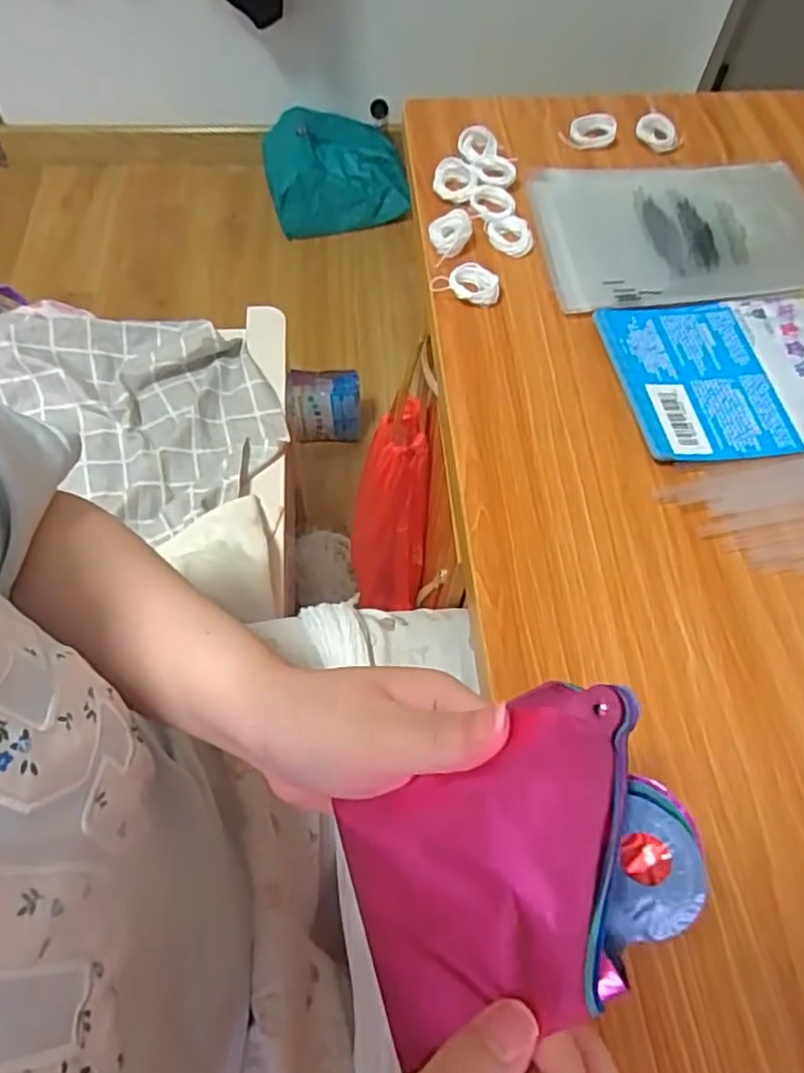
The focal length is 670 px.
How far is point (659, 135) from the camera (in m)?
0.516
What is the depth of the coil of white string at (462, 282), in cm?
44.1
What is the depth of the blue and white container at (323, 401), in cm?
128.1
